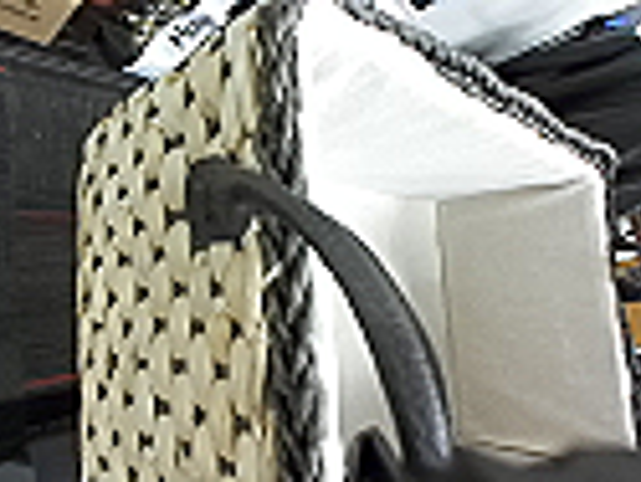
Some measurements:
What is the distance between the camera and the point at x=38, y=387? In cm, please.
84.6 cm.
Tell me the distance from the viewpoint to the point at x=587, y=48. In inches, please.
57.3 in.
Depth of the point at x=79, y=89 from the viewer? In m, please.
1.039 m.
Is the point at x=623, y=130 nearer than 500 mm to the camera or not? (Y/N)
N.
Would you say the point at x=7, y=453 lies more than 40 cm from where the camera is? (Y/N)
Y.
